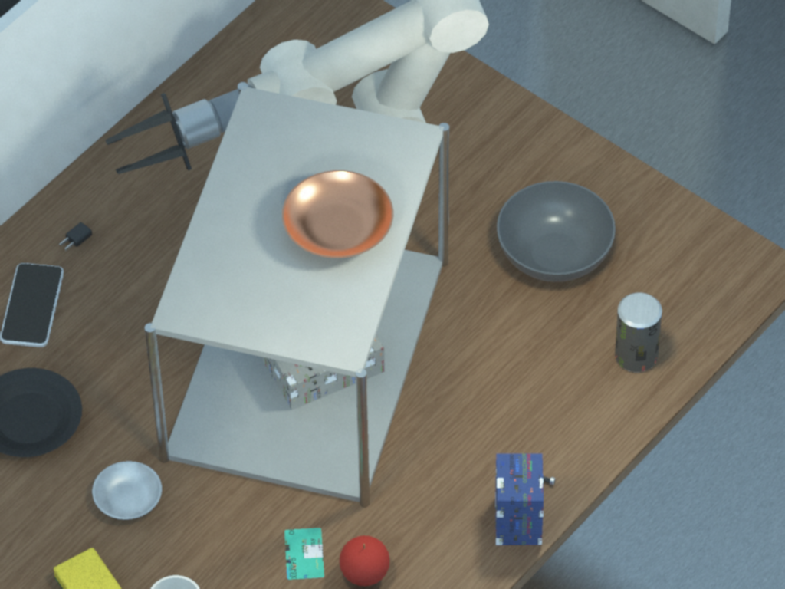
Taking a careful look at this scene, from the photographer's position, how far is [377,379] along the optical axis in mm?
5355

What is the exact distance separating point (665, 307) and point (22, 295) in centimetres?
99.1

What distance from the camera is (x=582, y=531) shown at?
5.994 m

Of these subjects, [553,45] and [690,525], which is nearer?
[690,525]

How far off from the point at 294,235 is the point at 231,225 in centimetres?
10.1

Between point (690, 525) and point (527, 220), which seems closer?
point (527, 220)

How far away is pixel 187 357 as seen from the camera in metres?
5.398

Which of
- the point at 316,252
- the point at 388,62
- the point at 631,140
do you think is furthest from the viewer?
the point at 631,140

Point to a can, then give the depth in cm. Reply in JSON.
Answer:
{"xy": [638, 332], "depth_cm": 528.6}

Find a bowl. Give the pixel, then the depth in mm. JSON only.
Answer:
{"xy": [556, 231], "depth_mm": 5531}

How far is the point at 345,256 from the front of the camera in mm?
5057

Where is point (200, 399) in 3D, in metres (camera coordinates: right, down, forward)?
(-0.289, 0.159, 5.335)

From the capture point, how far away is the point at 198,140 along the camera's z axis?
5.421 m

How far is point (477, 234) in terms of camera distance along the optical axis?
5534mm

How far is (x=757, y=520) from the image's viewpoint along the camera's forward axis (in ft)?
19.698

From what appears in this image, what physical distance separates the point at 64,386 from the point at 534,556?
76.3cm

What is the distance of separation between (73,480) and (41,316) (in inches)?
11.98

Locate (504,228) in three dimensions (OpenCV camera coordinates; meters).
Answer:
(0.174, -0.102, 5.493)

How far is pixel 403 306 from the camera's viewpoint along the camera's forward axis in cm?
543.6
